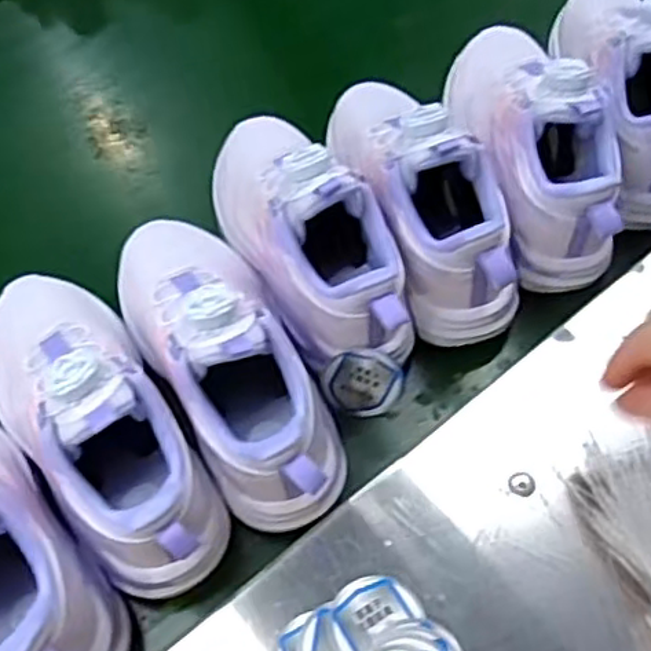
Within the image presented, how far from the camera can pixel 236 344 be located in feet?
1.324

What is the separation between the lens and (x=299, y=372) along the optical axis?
1.424ft

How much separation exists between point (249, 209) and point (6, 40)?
1.074ft

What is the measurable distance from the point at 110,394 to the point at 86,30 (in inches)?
17.04

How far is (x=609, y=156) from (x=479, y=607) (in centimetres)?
28.2

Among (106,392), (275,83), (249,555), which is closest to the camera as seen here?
(106,392)

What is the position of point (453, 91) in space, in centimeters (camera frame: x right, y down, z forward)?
(9.4, -17.1, 60.3)

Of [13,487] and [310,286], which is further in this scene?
[310,286]

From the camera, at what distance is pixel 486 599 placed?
41.4cm

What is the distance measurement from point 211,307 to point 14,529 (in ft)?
0.480

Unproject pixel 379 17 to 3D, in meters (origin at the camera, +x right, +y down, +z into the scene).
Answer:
(0.047, -0.266, 0.717)

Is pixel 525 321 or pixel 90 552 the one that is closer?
pixel 90 552

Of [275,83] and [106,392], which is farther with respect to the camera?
[275,83]

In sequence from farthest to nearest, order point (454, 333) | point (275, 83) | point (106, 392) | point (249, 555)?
point (275, 83), point (454, 333), point (249, 555), point (106, 392)

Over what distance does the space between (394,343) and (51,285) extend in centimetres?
21.6

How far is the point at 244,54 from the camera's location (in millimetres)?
701

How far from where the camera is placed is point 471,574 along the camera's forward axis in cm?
42.2

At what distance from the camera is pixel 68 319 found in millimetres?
476

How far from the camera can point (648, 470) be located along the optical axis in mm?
443

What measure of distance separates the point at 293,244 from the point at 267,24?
32.7cm

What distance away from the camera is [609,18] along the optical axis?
1.922 ft

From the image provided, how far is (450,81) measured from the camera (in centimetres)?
61.1

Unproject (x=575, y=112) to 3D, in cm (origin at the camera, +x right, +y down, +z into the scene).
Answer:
(14.8, -12.6, 48.5)
